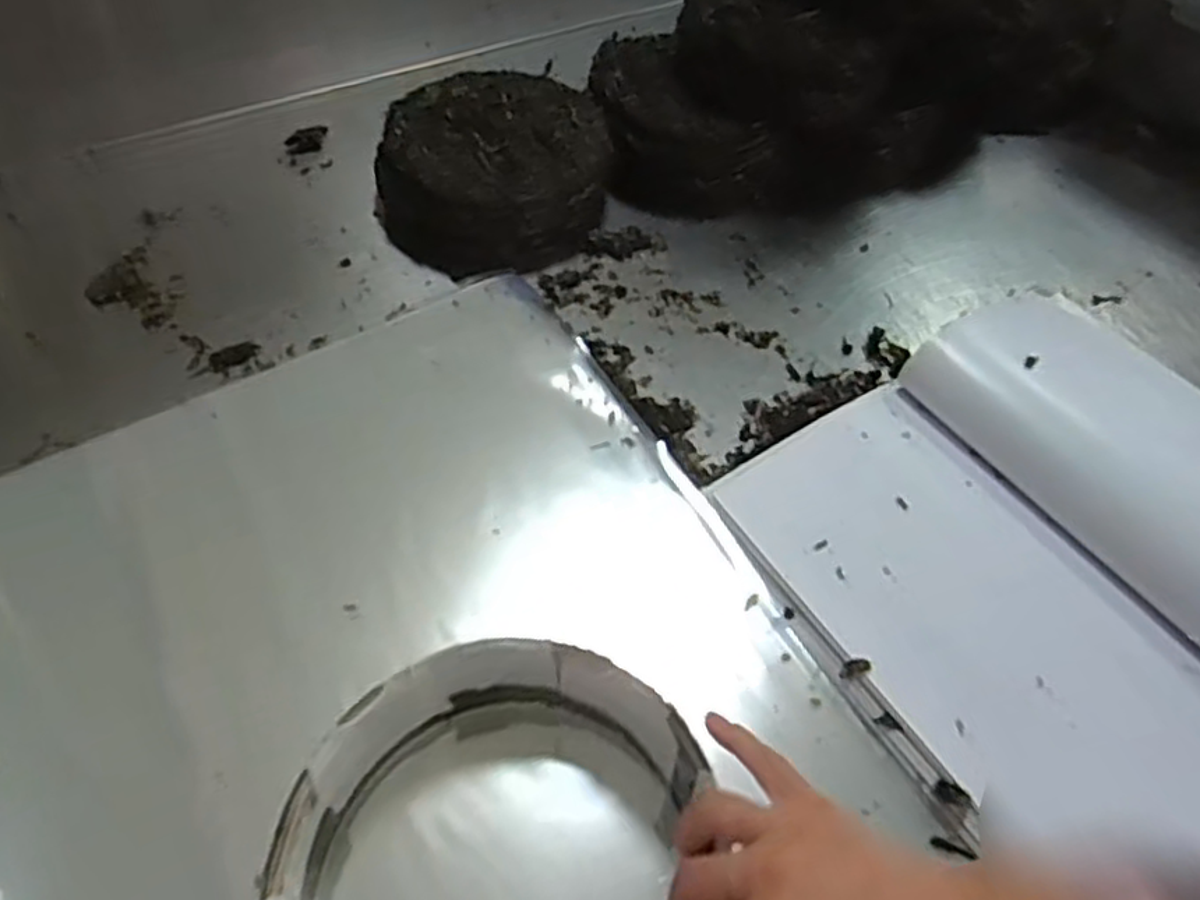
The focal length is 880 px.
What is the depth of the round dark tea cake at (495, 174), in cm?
83.6
